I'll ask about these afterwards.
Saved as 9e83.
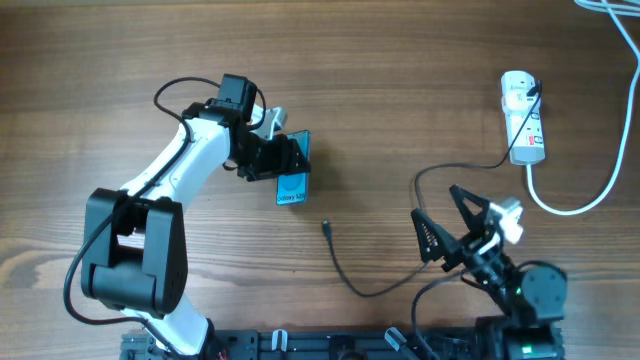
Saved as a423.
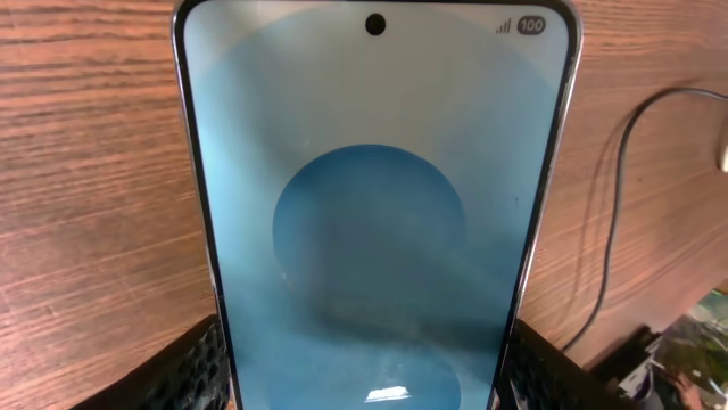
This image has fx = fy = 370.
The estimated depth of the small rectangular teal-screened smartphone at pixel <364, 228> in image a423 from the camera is 8.3 centimeters.
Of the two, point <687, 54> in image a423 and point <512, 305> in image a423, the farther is point <687, 54> in image a423.
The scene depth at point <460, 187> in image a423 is 8.0 centimeters.
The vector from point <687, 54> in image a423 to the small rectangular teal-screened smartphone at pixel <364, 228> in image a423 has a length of 32.3 centimeters.
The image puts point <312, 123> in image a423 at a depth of 7.4 centimeters.
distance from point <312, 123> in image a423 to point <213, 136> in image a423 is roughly 2.0 centimeters
